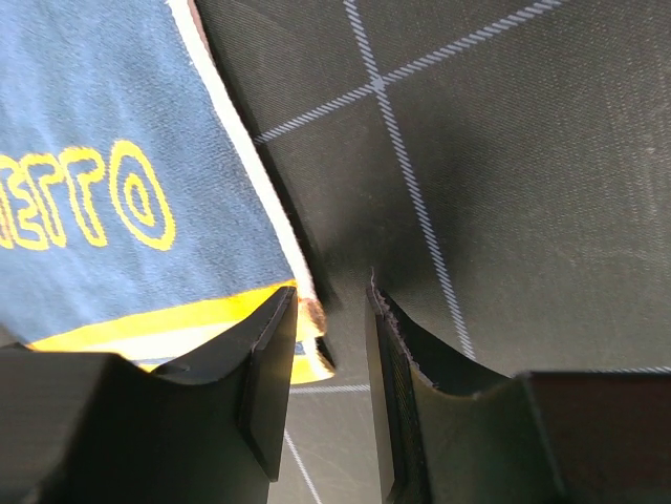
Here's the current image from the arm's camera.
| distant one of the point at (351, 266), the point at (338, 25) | The point at (351, 266) |
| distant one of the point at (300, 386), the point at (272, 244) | The point at (300, 386) |
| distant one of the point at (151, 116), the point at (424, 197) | The point at (151, 116) |
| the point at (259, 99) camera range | 14 cm |
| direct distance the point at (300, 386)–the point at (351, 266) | 7 cm |
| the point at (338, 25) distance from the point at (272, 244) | 7 cm |
